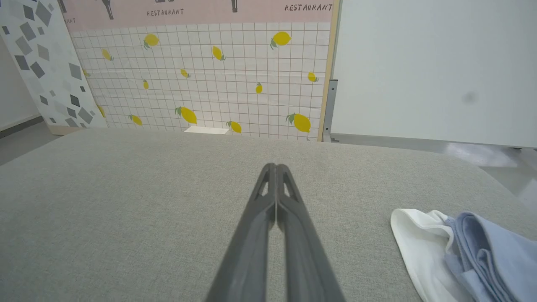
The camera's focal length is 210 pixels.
Input: Tell me how wide the lemon-patterned tiled sheet at x=230, y=76 is. In mm, please.
Output: About 474mm, judging by the image.
Input: Tell me how far it is between the garment at x=422, y=233 and the lemon-patterned tiled sheet at x=230, y=76. In mm, please.
Output: 902mm
Input: Compare the depth of the lemon-patterned tiled sheet at x=230, y=76 and the garment at x=422, y=233. Which is farther?
Output: The lemon-patterned tiled sheet sits farther back.
